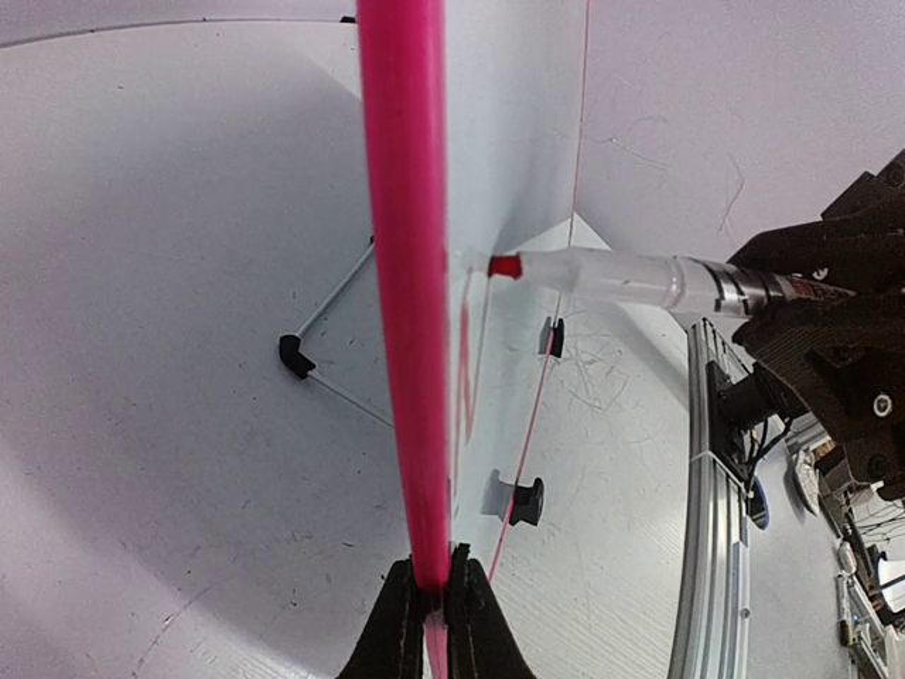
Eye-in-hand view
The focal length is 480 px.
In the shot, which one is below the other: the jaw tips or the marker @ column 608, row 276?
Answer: The jaw tips.
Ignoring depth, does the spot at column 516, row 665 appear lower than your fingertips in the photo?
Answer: Yes.
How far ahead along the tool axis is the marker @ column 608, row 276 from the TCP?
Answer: 10 millimeters.
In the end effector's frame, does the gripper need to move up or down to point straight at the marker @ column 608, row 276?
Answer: Up.
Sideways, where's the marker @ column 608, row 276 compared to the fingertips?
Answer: Right by 27 millimeters.
